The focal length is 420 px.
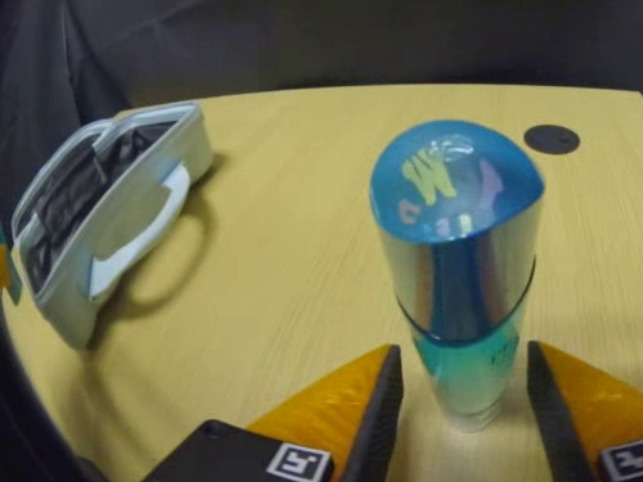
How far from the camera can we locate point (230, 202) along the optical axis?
37.2 centimetres

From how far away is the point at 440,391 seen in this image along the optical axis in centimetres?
12.7

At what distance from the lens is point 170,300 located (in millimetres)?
295

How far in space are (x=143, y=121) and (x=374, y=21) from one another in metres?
0.333

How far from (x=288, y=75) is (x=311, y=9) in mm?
127

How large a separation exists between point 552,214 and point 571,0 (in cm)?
29.4

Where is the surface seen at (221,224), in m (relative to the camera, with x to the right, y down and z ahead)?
(-0.088, -0.013, 0.350)

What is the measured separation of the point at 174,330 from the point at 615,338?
27.5 centimetres

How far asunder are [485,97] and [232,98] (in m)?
0.401

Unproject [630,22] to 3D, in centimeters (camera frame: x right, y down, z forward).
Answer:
(32.1, -26.8, 28.3)

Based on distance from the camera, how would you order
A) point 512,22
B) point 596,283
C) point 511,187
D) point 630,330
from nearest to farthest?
1. point 511,187
2. point 630,330
3. point 596,283
4. point 512,22

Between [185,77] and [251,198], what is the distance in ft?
1.531

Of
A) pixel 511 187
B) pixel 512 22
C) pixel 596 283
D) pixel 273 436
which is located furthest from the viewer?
pixel 512 22

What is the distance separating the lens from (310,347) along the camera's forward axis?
232 millimetres

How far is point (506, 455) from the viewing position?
0.495 ft

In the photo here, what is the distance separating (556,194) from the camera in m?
0.263

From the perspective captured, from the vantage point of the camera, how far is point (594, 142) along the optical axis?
0.293 meters

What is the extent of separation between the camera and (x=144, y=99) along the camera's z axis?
784 millimetres

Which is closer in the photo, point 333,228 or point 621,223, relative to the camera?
point 621,223

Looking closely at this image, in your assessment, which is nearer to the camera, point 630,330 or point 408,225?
point 408,225

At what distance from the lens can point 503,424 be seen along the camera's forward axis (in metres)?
0.162

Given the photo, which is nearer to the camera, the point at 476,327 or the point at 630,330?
the point at 476,327

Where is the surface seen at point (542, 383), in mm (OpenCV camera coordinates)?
(71, 61, 121)
